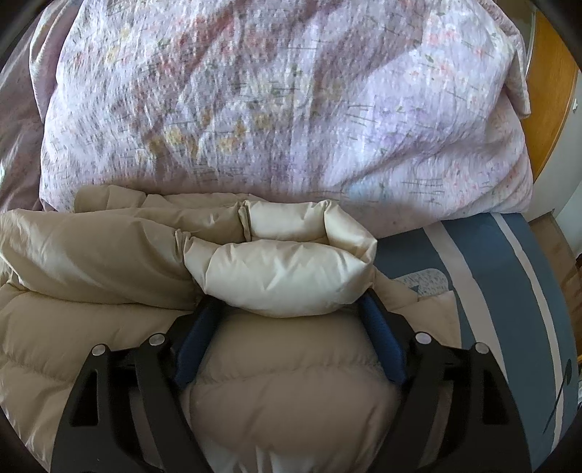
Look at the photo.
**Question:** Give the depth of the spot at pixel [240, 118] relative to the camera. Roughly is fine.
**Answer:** 95 millimeters

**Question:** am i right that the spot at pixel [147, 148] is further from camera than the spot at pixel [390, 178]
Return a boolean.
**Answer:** False

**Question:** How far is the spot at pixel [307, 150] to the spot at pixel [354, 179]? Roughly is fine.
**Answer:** 32 millimeters

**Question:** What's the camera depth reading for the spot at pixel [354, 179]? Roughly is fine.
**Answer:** 122 millimeters

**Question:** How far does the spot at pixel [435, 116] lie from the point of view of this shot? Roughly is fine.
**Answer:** 88 millimeters

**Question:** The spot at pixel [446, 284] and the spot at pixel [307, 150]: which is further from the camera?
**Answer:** The spot at pixel [446, 284]

